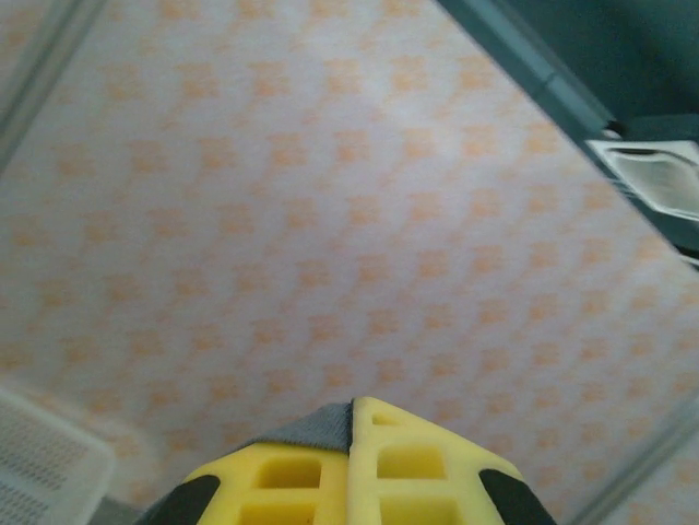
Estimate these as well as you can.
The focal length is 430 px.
**What depth does the camera see point <233, 158> at (centimetres)? Leave out the unit.**
60

**Can you tell how far point <457, 232> is from the camera (centimetres)? Leave out the unit.**
67

**How far does the camera sit from point <629, 464> (centimetres)? Leave out the unit.**
86

